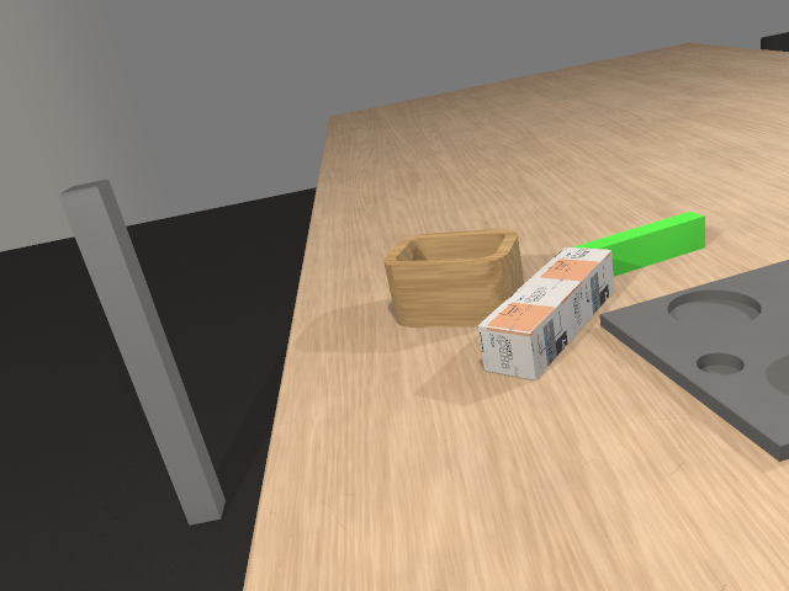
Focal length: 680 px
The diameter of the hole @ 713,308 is 5.0cm.
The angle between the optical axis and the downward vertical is 67 deg.
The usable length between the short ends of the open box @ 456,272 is 7.1cm.
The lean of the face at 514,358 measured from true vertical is 0 deg.
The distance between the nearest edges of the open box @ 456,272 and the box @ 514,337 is 1.5cm.
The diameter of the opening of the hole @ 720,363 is 2.2cm.
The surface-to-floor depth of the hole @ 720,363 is 0.8cm.
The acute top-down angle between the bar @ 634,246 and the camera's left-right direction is 17 deg.
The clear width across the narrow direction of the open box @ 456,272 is 4.5cm.
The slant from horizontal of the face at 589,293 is 90 deg.
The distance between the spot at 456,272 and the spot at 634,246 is 13.7cm.
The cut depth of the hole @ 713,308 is 0.7cm.
